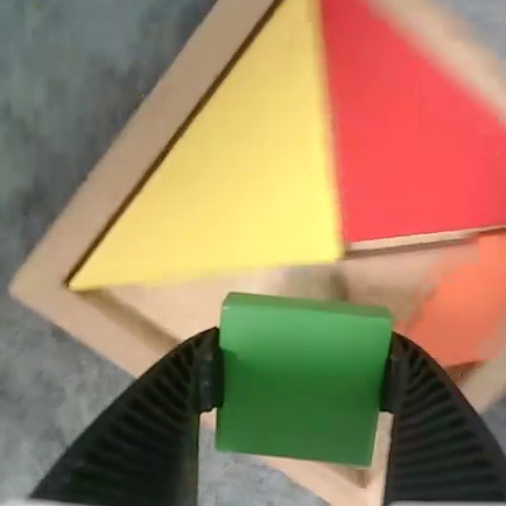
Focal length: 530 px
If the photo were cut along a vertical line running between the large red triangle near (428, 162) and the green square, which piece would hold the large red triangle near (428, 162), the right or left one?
Right.
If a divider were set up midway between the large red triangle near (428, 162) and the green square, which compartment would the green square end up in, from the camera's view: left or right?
Left.
